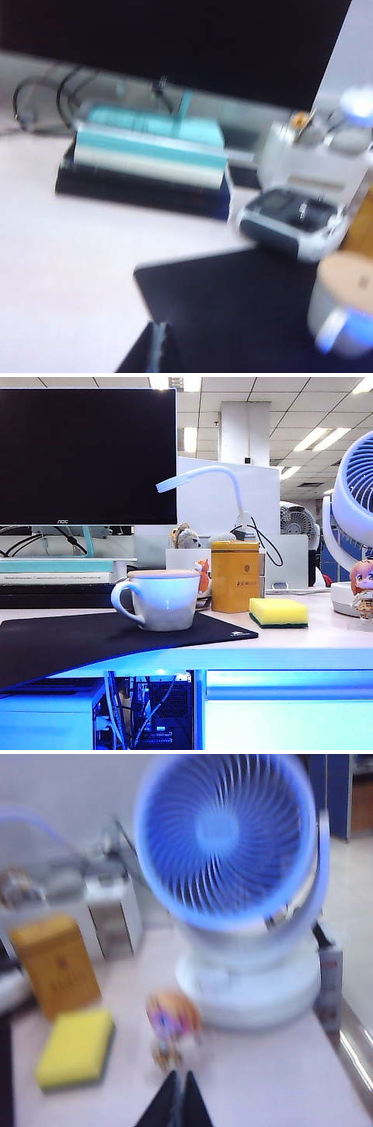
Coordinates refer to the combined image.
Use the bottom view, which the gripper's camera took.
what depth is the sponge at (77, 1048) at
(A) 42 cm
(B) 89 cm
A
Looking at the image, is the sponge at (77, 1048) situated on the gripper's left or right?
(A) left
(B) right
A
